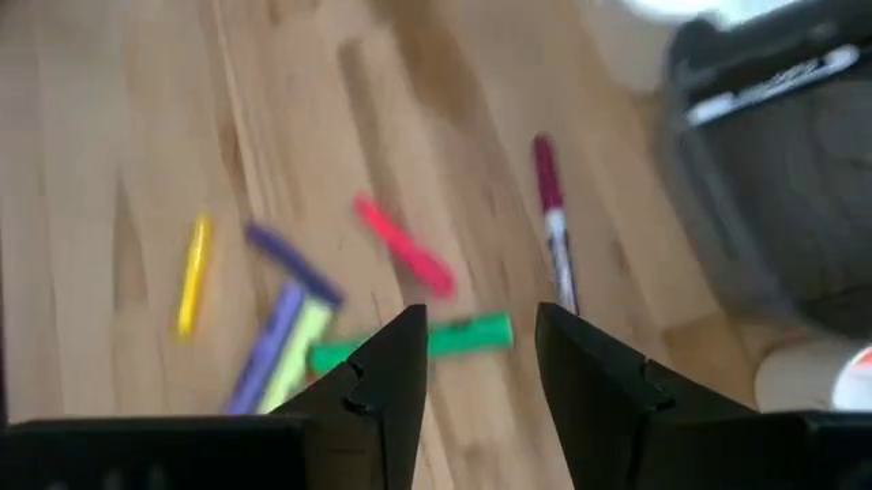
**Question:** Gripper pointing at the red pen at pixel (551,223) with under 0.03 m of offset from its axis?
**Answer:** no

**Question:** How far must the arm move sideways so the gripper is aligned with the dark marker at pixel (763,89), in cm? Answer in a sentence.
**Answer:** The lateral shift required before the jaws line up with the dark marker at pixel (763,89) is 16.2 cm right.

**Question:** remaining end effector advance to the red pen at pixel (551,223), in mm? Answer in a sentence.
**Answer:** The forward offset of the red pen at pixel (551,223) from the gripper's fingertips along the gripper's axis is 144 mm.

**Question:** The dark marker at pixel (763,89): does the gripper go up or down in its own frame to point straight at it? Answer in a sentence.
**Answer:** To aim directly at the dark marker at pixel (763,89), the end effector must shift, in its own frame, up.

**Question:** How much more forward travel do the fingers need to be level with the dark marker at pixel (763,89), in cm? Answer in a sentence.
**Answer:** In the pointing direction, the distance still to close between the jaws and the dark marker at pixel (763,89) is 15.5 cm.

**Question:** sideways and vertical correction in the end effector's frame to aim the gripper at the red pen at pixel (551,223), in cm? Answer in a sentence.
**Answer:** The alignment correction needed for the red pen at pixel (551,223) in the gripper's own frame is 5.0 cm right and 2.1 cm down.

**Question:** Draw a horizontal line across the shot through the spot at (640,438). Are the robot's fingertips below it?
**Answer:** No.

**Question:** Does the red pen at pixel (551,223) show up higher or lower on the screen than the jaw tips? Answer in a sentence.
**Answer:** In the photo, the red pen at pixel (551,223) appears higher than the jaw tips.

